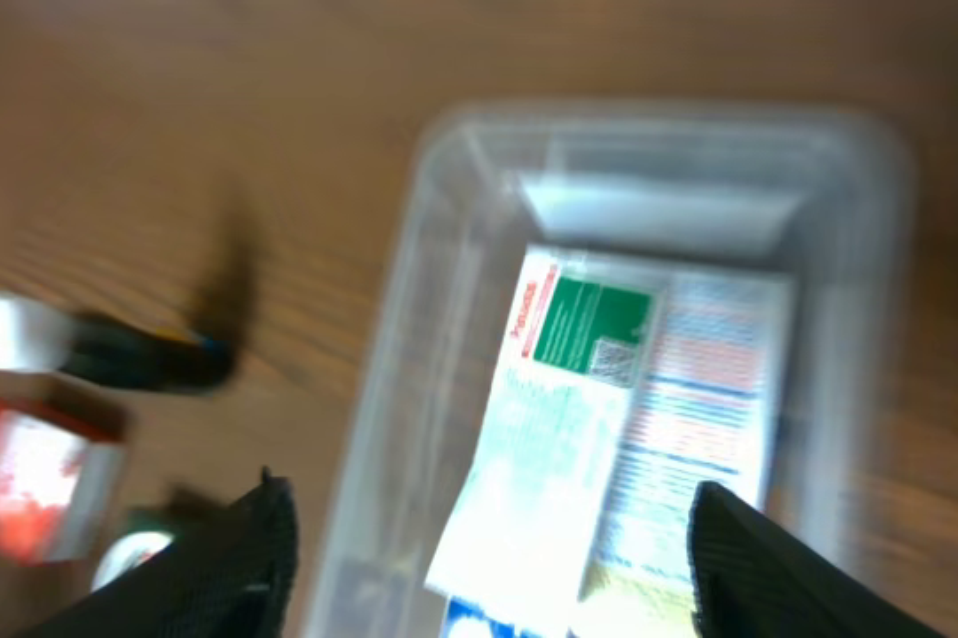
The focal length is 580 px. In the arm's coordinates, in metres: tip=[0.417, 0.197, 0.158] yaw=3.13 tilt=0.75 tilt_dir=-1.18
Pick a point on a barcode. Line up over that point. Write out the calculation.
Barcode: pixel (612, 355)
Where the gripper would land: (600, 498)
Offset right in the picture ≈ 0.006 m
Offset up in the picture ≈ 0.047 m
Picture right, in the arm's axes = (cos(yaw), sin(yaw)) = (cos(3.13), sin(3.13)) = (-1.000, 0.012)
Picture up, in the arm's axes = (-sin(yaw), cos(yaw)) = (-0.012, -1.000)
Move = offset right × picture right + offset up × picture up = 0.006 × (-1.000, 0.012) + 0.047 × (-0.012, -1.000) = (-0.007, -0.047) m
Goal = tip + move = (0.417, 0.197) + (-0.007, -0.047) = (0.410, 0.150) m
Length of the move = √((-0.007)² + (-0.047)²) = 0.048 m
Already lined up (within 0.02 m)? 0.048 ≥ 0.02, so no
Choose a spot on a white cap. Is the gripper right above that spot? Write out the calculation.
White cap: pixel (2, 330)
Where the gripper would land: (600, 498)
Offset right in the picture ≈ -0.222 m
Offset up in the picture ≈ 0.058 m
Picture right, in the arm's axes = (cos(yaw), sin(yaw)) = (cos(3.13), sin(3.13)) = (-1.000, 0.012)
Picture up, in the arm's axes = (-sin(yaw), cos(yaw)) = (-0.012, -1.000)
Move = offset right × picture right + offset up × picture up = -0.222 × (-1.000, 0.012) + 0.058 × (-0.012, -1.000) = (0.221, -0.061) m
Goal = tip + move = (0.417, 0.197) + (0.221, -0.061) = (0.638, 0.136) m
Length of the move = √(0.221² + (-0.061)²) = 0.229 m
Lined up (within 0.02 m)? 0.229 ≥ 0.02, so no
